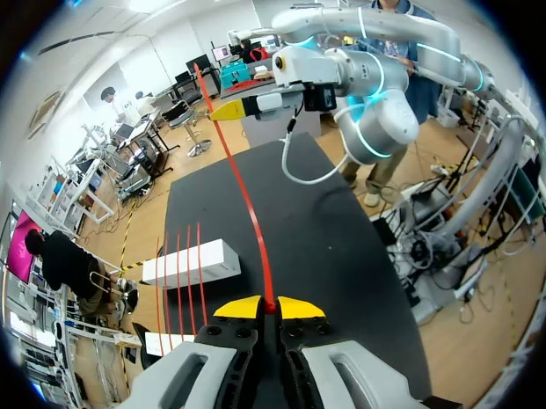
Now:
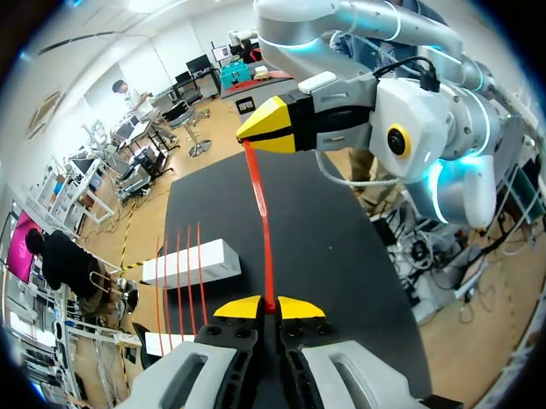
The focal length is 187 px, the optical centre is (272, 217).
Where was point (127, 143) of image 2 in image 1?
[127, 143]
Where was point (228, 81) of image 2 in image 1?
[227, 81]
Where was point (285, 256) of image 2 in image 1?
[285, 256]
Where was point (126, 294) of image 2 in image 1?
[126, 294]
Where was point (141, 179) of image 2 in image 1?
[140, 179]
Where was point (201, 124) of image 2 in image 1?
[201, 124]
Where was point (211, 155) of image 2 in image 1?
[211, 155]
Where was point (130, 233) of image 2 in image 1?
[130, 233]
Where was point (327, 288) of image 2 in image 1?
[327, 288]
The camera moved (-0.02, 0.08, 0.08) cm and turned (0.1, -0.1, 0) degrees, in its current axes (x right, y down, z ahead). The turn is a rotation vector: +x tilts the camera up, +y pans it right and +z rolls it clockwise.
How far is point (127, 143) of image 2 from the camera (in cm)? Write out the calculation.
Same point in image 1: (127, 143)
Lens distortion: too large to triangulate
Depth ~ 166.1 cm
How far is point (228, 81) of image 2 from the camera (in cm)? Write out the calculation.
Same point in image 1: (227, 81)
Lens distortion: too large to triangulate
Depth ~ 140.6 cm
